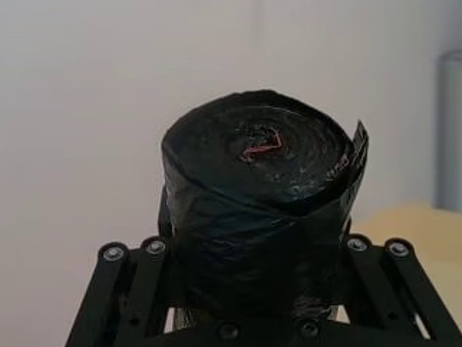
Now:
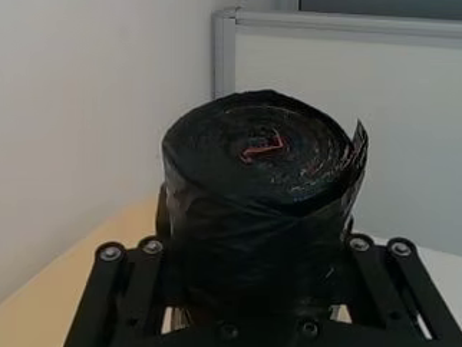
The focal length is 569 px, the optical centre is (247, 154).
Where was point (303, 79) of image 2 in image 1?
out of view
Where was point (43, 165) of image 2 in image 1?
hidden
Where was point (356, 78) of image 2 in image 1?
out of view
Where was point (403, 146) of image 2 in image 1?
out of view
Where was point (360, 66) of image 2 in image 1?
out of view
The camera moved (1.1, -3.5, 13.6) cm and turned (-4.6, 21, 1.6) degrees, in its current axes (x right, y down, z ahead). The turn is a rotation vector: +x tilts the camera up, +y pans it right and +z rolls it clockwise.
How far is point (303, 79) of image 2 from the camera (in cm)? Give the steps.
In image 1: out of view, so can't triangulate
Depth by eye ≈ 81.7 cm
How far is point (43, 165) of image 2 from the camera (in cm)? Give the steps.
In image 1: hidden, so can't triangulate
Depth by eye ≈ 52.9 cm
